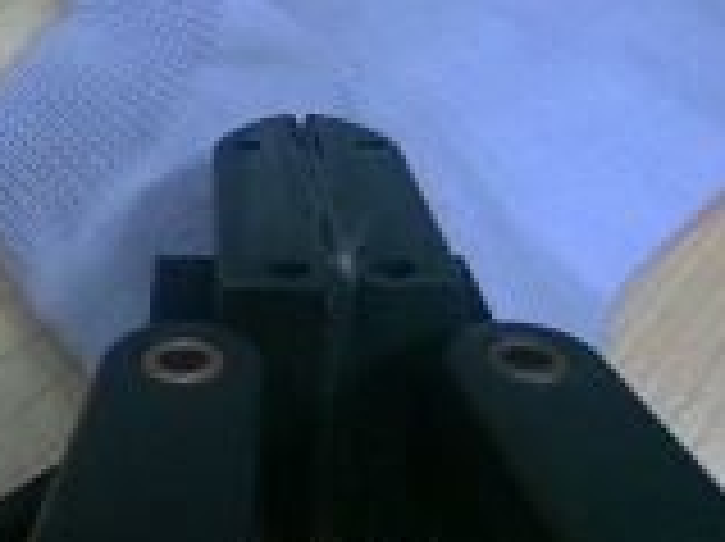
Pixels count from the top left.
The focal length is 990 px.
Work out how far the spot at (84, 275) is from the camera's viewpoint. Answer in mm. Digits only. 92
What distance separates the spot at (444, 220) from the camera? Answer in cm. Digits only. 10.2
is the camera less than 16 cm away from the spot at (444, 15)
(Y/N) Y.
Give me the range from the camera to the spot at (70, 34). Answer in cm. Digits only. 9.7
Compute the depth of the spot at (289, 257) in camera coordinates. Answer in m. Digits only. 0.078
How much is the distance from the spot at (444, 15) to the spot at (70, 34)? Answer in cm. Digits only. 4.4
